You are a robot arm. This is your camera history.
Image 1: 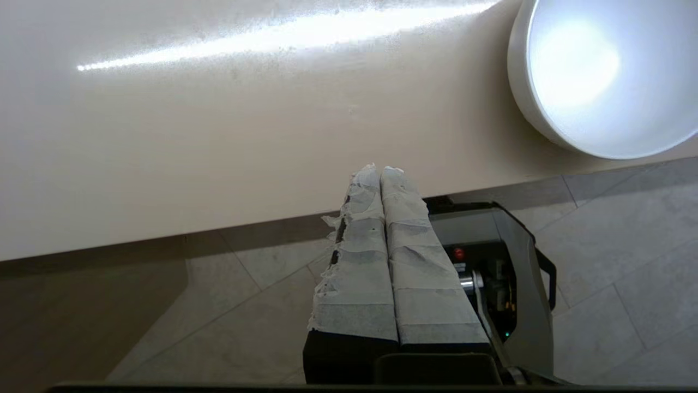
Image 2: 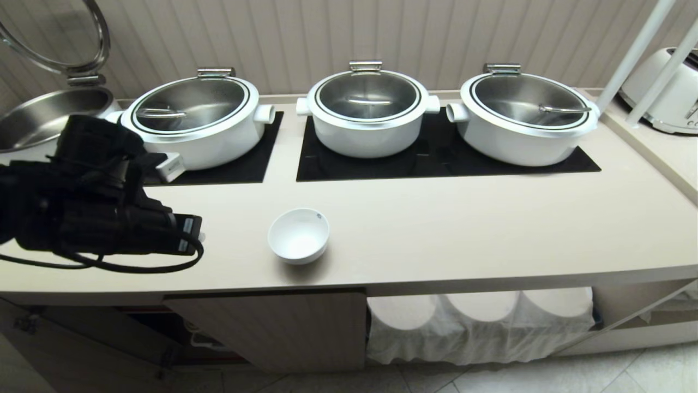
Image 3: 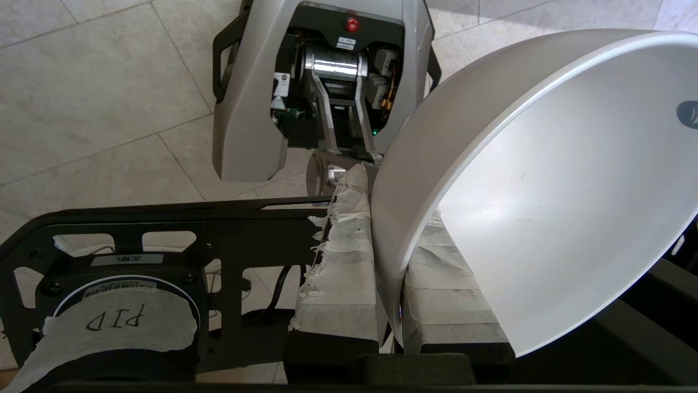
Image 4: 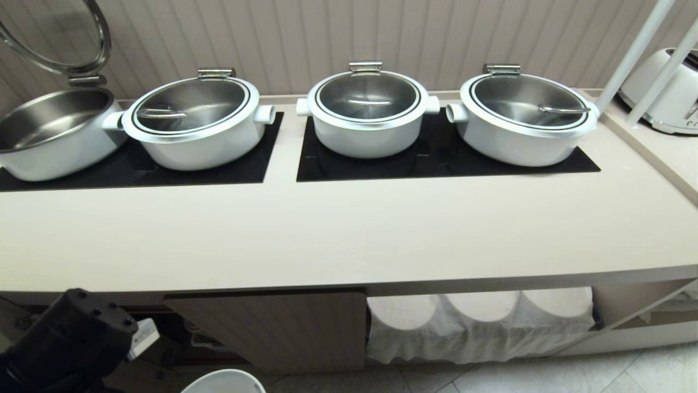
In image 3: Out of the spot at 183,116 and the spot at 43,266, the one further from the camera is the spot at 183,116.
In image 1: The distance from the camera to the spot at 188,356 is fifty inches.
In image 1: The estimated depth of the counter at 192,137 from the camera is nine inches.
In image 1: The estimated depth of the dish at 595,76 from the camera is nine inches.
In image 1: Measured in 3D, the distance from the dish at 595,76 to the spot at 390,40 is five inches.
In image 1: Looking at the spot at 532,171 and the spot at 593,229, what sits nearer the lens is the spot at 532,171.
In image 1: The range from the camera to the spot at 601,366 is fifty-three inches.
